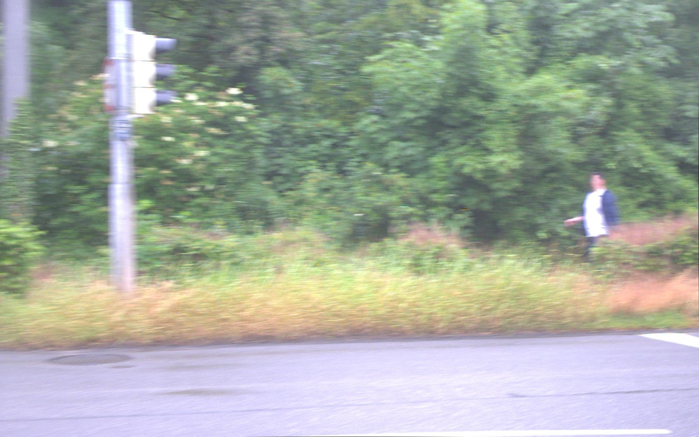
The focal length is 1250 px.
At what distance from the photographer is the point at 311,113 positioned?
75.6 feet

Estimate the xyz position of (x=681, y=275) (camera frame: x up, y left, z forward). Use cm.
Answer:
(-75, -411, 1534)

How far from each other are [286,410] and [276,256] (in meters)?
5.68

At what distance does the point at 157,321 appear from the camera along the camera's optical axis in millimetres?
12616

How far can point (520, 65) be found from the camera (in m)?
20.6

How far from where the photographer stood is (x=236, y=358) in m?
11.9

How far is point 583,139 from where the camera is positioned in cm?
2104

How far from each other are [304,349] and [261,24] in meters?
11.5

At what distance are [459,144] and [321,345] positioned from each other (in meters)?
8.56

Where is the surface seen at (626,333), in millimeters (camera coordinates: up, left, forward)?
(-1308, -3079, 13770)

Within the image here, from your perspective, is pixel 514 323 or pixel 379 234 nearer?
pixel 514 323

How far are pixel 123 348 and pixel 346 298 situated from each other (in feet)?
7.78

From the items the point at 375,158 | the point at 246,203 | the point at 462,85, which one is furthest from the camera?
the point at 375,158

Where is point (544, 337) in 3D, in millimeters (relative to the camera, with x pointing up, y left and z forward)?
(-1323, -2132, 13455)

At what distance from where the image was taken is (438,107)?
2075cm

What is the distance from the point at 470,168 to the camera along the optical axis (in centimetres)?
1991

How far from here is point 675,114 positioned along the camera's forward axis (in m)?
22.3

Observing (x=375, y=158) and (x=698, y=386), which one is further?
(x=375, y=158)

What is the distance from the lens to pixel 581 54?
23032 mm

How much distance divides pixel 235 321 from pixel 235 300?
0.81 feet

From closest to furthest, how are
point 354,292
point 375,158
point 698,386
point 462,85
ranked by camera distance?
point 698,386, point 354,292, point 462,85, point 375,158

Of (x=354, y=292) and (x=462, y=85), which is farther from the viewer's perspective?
(x=462, y=85)

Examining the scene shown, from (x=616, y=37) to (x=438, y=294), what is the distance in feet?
35.8
